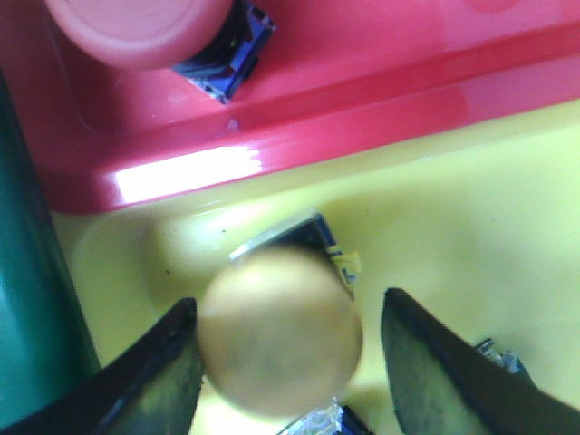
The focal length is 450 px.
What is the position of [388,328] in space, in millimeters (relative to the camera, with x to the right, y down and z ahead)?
(25, 30, 109)

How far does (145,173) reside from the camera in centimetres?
14.0

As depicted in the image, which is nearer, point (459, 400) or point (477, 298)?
point (459, 400)

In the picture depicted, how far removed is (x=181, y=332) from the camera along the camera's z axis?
0.095 meters

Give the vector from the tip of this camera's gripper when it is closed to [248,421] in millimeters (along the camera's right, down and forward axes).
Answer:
(-19, 58, 71)

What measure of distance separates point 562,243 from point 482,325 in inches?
1.73

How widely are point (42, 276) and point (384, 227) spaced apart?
0.383 ft

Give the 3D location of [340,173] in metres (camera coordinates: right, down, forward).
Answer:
(0.020, -0.013, 0.168)

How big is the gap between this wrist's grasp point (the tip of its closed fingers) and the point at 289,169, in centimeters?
5.0

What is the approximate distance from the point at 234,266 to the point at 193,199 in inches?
2.51

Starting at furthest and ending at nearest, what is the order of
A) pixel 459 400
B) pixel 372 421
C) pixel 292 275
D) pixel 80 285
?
pixel 372 421 → pixel 80 285 → pixel 292 275 → pixel 459 400

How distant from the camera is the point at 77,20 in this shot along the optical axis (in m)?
0.089

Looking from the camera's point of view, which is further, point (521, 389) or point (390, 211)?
point (390, 211)

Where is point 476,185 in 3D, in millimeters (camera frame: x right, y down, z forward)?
(72, -8, 171)

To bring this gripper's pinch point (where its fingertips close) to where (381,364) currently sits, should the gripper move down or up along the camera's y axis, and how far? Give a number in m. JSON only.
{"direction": "down", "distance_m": 0.032}

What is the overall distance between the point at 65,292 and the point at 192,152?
0.174 ft

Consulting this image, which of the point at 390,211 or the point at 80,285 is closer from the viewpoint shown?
the point at 80,285

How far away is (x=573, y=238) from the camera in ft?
0.566

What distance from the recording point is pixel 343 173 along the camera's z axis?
16.8 cm

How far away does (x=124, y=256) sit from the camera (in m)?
0.164

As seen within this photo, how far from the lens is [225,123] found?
151 millimetres

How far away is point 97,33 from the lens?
89 mm

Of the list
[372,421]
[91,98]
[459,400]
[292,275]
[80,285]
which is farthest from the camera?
[372,421]

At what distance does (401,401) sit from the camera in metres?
0.102

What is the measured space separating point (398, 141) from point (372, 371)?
0.098 metres

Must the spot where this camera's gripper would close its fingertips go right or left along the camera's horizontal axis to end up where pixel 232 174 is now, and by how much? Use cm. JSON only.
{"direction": "left", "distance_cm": 2.0}
